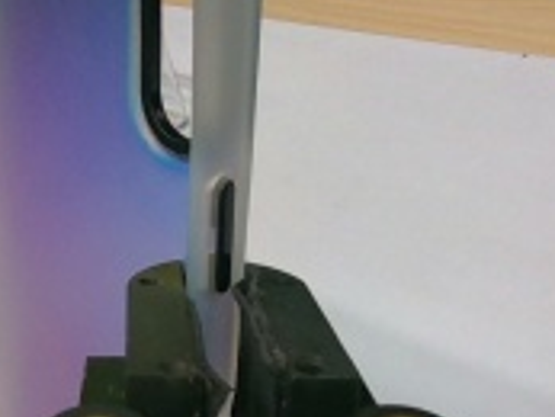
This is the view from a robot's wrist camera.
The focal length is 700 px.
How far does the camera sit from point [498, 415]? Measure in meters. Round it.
roughly 0.26 meters
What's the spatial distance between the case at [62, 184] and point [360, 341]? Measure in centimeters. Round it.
roughly 21 centimeters
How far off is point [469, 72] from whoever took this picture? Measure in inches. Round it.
roughly 16 inches
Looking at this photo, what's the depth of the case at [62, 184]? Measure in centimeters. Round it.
roughly 11 centimeters
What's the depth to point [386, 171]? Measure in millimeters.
roughly 370 millimeters
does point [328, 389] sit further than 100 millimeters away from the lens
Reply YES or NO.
NO
